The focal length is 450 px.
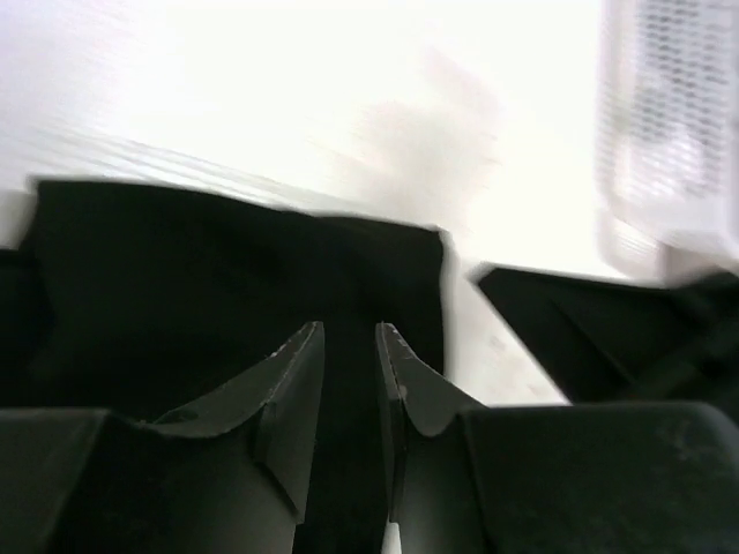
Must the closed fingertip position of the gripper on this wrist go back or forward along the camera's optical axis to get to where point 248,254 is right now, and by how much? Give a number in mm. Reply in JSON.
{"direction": "forward", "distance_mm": 61}

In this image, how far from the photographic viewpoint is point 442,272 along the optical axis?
0.987 feet

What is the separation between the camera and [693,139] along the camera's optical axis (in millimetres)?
448

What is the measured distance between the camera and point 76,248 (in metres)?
0.167

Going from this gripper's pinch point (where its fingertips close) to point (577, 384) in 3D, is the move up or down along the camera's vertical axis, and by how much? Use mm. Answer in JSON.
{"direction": "down", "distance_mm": 26}

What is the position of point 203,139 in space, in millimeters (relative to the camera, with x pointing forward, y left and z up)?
(200, 70, 64)

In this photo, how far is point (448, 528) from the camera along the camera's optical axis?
0.048 meters

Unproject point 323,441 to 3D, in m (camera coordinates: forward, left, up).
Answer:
(0.237, 0.020, -0.083)

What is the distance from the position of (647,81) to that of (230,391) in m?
0.576

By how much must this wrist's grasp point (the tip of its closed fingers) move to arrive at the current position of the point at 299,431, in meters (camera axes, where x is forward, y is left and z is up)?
(-0.042, 0.010, -0.019)

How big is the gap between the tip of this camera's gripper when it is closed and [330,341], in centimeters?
9.2

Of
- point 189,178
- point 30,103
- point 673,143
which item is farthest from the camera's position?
point 673,143

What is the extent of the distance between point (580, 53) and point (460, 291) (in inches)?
11.61

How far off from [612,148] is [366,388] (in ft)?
1.365

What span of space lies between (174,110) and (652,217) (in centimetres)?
48.2

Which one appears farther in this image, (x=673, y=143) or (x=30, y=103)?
(x=673, y=143)

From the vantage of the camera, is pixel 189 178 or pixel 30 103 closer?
pixel 30 103

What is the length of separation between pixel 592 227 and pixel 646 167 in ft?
0.304

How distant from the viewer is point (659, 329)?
182mm

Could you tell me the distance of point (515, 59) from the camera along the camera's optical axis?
0.361 metres

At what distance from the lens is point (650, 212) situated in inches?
18.67

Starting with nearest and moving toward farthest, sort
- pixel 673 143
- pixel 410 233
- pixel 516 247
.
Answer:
pixel 410 233, pixel 516 247, pixel 673 143

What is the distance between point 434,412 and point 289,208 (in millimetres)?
172

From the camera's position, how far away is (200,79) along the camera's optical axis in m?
0.198

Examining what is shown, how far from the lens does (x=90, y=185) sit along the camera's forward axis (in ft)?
0.559

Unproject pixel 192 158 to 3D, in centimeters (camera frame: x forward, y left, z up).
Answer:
(19.7, 7.4, 5.5)

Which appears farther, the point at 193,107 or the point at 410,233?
the point at 410,233
